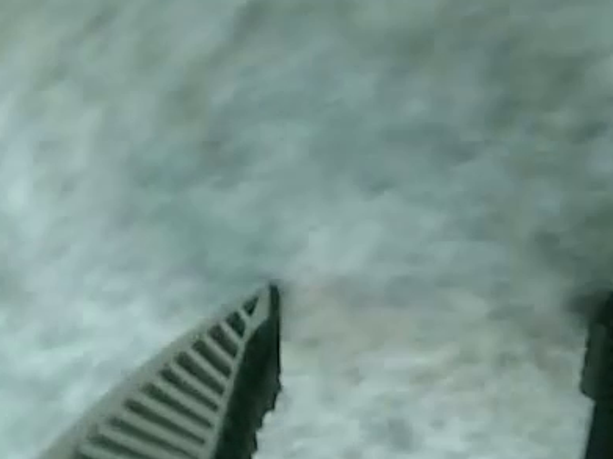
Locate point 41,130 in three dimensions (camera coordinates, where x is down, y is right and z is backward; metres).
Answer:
(-0.015, -0.039, -0.107)

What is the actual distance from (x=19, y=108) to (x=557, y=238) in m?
0.085

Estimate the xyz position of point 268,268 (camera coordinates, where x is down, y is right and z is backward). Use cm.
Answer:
(0.6, -0.6, -11.7)

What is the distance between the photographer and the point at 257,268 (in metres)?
0.117

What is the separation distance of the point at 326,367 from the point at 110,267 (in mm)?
40

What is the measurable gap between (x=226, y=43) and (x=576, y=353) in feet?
0.259

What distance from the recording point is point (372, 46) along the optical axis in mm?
100

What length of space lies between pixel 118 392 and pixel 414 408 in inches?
2.17

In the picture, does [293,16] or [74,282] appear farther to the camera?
[74,282]

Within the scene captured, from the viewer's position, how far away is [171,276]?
118 mm

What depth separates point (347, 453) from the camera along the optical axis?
0.134 meters

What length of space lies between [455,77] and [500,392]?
0.193 feet

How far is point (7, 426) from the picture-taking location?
0.434 feet

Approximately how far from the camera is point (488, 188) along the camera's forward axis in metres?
0.109

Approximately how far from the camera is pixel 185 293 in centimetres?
11.9

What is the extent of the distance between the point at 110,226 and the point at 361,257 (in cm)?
4.0

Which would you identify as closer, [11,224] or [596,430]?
[596,430]

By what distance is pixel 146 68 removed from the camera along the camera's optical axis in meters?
0.103

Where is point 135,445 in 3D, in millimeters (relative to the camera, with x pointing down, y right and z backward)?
(26, -21, -90)

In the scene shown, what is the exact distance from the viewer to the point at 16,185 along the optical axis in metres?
0.111
